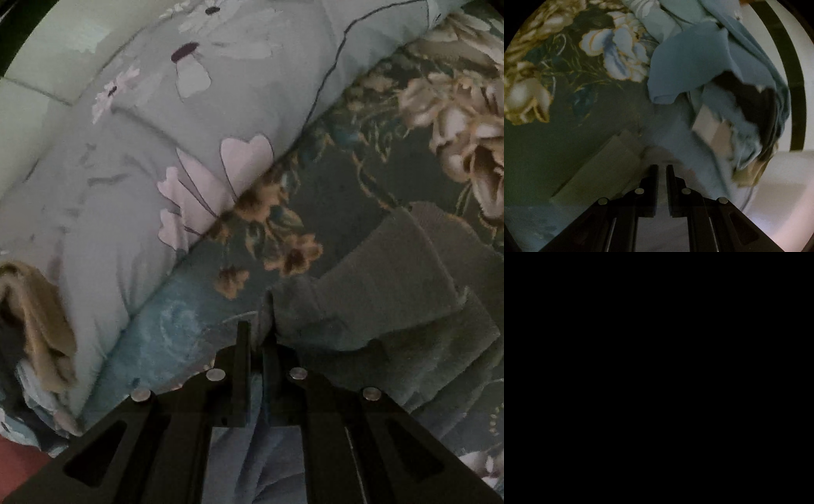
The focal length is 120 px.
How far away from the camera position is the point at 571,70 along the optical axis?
10.9cm

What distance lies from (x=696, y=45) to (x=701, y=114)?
0.436 ft

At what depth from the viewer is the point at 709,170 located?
11.50 inches

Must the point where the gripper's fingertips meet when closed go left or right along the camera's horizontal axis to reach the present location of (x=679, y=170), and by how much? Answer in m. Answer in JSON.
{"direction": "right", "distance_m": 0.036}

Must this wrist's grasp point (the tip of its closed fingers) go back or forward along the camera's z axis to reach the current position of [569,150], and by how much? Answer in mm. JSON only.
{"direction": "back", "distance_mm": 21}

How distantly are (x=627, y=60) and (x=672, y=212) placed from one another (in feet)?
0.691

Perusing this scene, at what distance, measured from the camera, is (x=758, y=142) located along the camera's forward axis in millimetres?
220

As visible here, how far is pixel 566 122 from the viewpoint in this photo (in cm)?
10.9

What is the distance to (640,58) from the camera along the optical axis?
7.08 inches

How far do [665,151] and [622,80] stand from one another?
0.133m

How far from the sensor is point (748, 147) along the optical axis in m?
0.248

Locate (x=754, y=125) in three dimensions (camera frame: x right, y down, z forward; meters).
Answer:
(0.217, -0.024, 0.212)

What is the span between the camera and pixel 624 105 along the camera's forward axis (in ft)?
0.526

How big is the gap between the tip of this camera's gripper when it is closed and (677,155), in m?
0.093

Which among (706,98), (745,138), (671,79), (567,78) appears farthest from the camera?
(745,138)

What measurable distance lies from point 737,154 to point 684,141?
15.3cm

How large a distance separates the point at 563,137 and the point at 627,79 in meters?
0.124

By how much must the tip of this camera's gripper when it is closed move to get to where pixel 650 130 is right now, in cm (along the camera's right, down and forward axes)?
(-1.6, -4.4, 5.4)

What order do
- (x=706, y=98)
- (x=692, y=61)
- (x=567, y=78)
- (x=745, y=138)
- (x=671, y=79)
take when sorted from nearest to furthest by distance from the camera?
(x=567, y=78)
(x=692, y=61)
(x=671, y=79)
(x=706, y=98)
(x=745, y=138)

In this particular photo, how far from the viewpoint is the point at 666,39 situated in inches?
6.83

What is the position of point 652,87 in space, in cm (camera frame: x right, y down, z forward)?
(-1.4, -7.8, 17.9)

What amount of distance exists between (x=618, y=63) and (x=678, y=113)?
0.142 meters

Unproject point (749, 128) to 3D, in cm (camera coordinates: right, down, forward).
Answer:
(19.8, -1.7, 21.3)

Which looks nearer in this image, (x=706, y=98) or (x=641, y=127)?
(x=641, y=127)

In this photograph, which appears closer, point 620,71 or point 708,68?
point 708,68

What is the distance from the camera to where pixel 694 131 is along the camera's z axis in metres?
0.244

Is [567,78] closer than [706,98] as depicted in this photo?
Yes
